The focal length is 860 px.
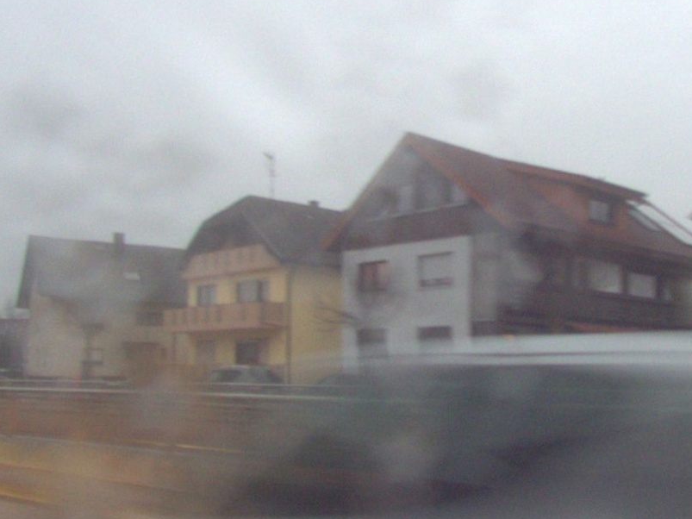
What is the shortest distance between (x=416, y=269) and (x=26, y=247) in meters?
43.5

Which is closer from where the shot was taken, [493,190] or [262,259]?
[493,190]

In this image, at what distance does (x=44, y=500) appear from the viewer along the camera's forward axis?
972cm

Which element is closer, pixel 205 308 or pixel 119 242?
pixel 205 308

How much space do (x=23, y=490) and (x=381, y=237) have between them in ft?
83.1

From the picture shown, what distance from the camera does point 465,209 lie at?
37937 millimetres

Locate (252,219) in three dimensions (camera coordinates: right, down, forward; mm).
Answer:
(-4383, -1829, 43154)

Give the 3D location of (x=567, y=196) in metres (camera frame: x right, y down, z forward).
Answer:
(8.72, -2.44, 33.44)

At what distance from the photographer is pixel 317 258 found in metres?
41.9

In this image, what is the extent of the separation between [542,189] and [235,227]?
15.4 metres

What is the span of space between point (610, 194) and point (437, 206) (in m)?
6.84

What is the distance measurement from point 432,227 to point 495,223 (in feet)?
12.2

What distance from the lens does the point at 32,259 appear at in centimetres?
6632

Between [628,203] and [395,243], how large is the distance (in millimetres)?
9641

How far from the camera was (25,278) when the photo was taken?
7045 cm

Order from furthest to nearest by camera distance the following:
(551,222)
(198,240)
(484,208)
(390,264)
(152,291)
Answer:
(152,291)
(198,240)
(390,264)
(551,222)
(484,208)

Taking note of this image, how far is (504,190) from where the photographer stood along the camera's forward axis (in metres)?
33.9

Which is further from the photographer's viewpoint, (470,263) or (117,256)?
(117,256)

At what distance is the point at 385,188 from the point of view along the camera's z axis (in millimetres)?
35001

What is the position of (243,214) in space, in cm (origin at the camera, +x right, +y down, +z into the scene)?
(-494, -211, 4400)

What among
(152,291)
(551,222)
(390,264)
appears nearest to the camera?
(551,222)

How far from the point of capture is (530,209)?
32.7 m

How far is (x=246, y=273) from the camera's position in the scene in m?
42.1
